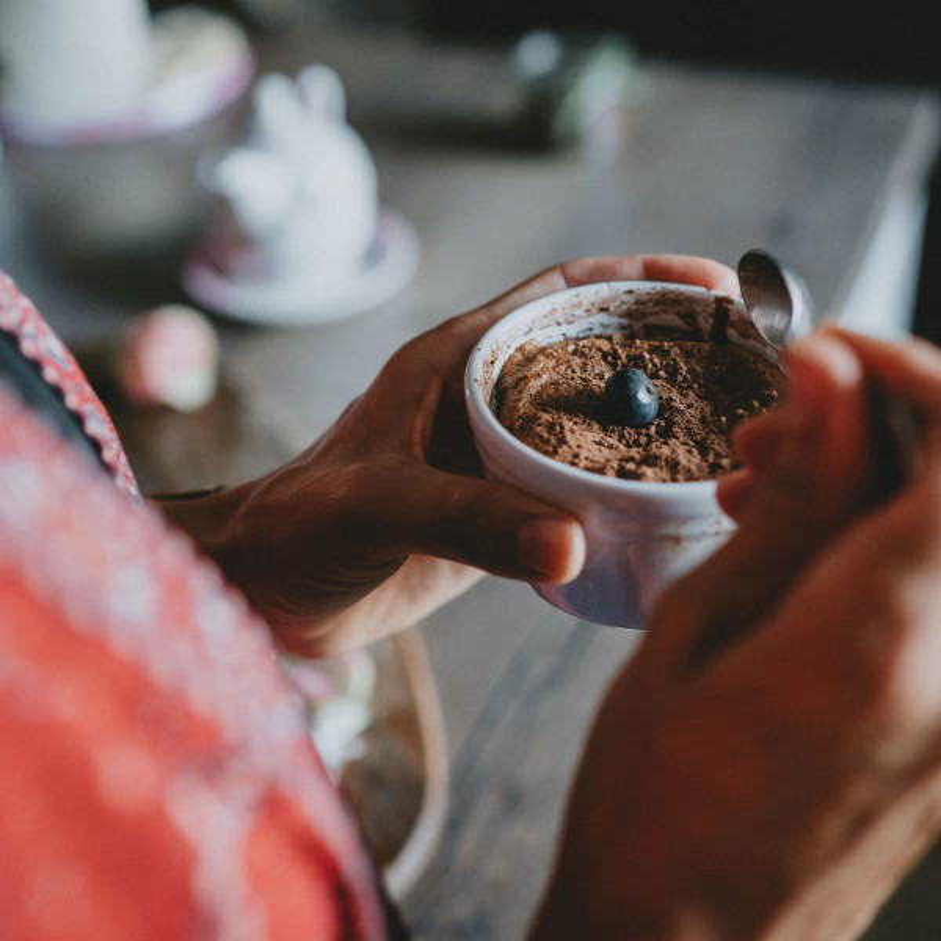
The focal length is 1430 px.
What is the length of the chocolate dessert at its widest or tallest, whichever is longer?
8.3 centimeters
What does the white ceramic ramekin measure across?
8.6 centimeters
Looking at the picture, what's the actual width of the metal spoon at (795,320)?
3.0 centimeters
